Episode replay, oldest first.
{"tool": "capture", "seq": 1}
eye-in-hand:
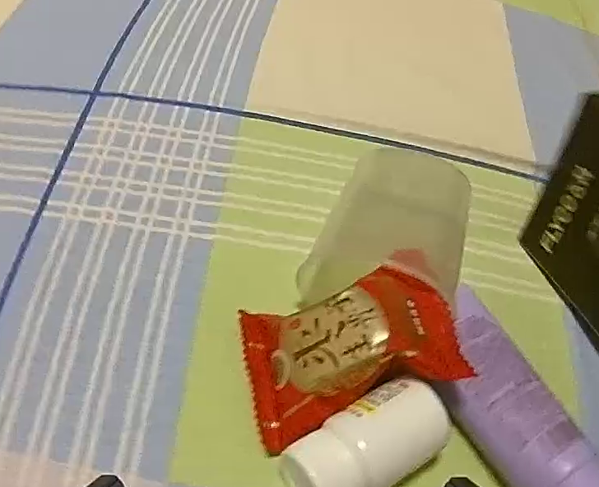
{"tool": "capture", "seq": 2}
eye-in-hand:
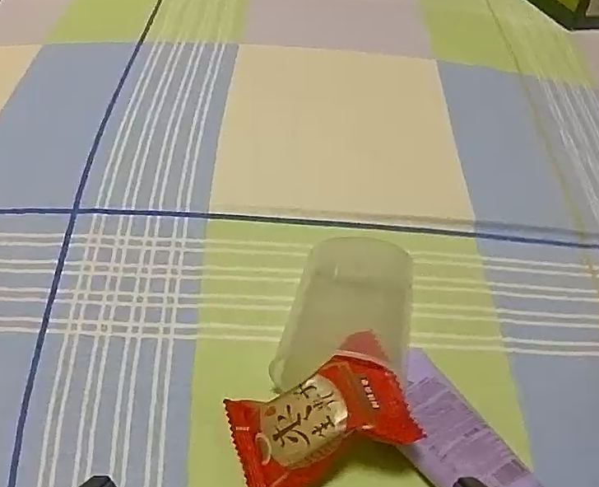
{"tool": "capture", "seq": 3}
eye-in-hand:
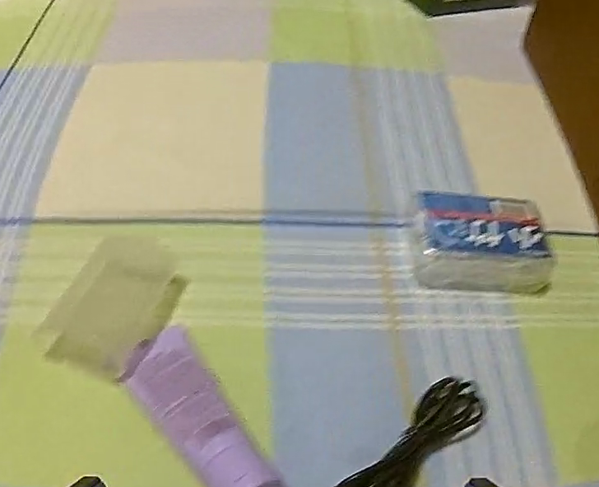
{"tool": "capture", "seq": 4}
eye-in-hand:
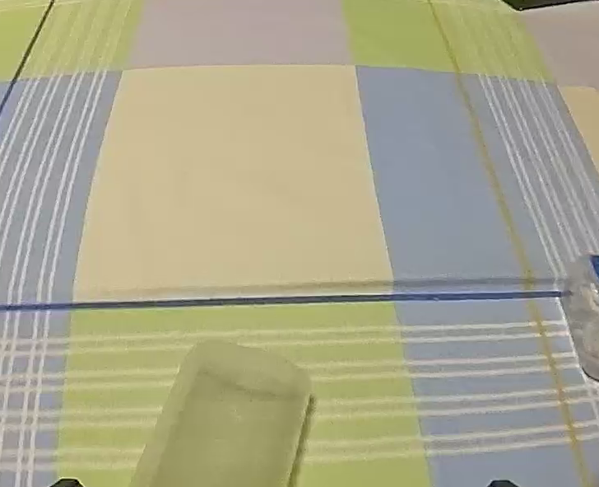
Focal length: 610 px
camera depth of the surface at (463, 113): 0.36 m
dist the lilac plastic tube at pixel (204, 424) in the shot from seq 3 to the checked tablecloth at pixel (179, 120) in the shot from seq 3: 0.24 m
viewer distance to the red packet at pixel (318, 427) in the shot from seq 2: 0.21 m
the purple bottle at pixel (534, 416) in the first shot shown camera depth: 0.18 m
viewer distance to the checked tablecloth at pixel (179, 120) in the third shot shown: 0.43 m
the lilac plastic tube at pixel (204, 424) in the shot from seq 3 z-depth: 0.26 m
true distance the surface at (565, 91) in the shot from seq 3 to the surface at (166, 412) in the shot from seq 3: 0.39 m
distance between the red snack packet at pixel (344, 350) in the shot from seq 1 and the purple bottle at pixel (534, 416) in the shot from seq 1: 0.07 m
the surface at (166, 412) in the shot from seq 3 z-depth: 0.27 m
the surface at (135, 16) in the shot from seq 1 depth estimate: 0.32 m
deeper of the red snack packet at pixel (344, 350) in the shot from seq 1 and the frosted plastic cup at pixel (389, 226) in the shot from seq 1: The frosted plastic cup
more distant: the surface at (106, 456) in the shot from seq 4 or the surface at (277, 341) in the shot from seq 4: The surface at (277, 341) in the shot from seq 4
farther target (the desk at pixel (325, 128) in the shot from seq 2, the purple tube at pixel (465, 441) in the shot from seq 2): The desk
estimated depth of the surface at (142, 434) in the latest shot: 0.22 m
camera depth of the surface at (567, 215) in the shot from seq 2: 0.35 m
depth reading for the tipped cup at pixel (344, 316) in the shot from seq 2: 0.26 m
